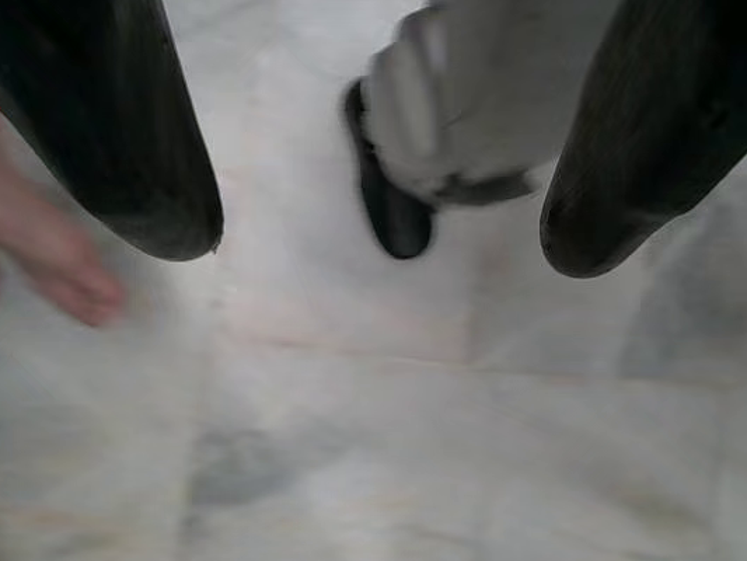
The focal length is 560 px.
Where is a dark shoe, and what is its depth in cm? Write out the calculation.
Pixel: (401, 219)
Edges: (346, 122), (422, 253)
Size in the image = √((422 − 346)² + (253 − 122)²) = 151 px
Real size ≈ 15.3 cm
Depth = focal length × real size / size in the image = 560 × 15.3 / 151 = 56.7 cm
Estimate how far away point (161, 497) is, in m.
0.563
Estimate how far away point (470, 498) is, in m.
0.590
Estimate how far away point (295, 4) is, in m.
0.569
